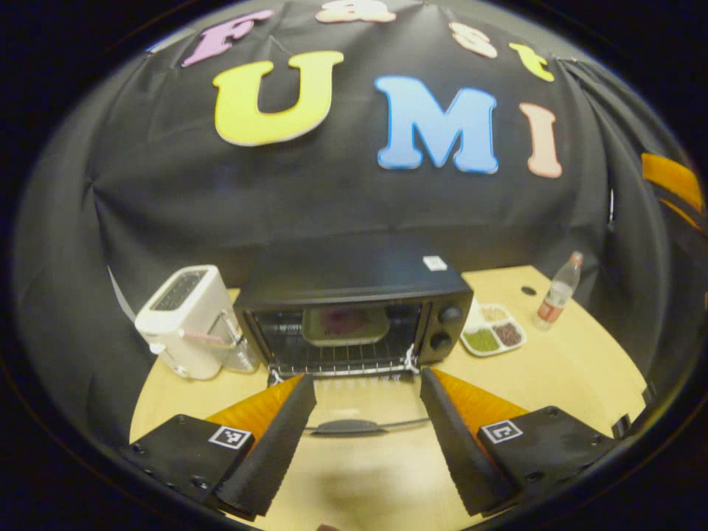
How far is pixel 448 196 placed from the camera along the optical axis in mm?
561

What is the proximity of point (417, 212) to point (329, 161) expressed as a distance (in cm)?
26.3

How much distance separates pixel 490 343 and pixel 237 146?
0.745 m

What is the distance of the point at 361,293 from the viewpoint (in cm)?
30.4

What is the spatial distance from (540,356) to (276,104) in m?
0.878

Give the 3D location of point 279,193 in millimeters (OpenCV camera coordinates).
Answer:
(-180, -196, 522)

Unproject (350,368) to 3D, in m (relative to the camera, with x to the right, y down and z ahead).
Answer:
(-0.006, 0.189, 0.349)

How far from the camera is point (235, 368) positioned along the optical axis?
1.200ft

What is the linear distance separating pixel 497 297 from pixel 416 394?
0.396 metres

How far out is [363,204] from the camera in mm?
560

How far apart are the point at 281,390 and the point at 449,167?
0.621m

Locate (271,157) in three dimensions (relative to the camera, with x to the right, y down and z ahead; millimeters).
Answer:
(-193, -286, 474)

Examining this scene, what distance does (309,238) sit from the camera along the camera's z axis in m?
0.589

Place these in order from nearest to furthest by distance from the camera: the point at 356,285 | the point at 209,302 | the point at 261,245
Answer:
the point at 356,285 → the point at 209,302 → the point at 261,245

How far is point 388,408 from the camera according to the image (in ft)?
0.988

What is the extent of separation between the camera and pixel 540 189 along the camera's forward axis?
560mm

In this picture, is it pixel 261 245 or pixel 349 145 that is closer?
pixel 349 145

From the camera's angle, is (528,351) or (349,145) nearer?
(528,351)

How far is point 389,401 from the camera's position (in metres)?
0.313

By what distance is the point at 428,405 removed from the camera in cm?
11.2

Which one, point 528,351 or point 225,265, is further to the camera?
point 225,265

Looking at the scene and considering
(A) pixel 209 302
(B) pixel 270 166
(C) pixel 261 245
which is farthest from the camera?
(C) pixel 261 245

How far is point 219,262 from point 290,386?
591 millimetres
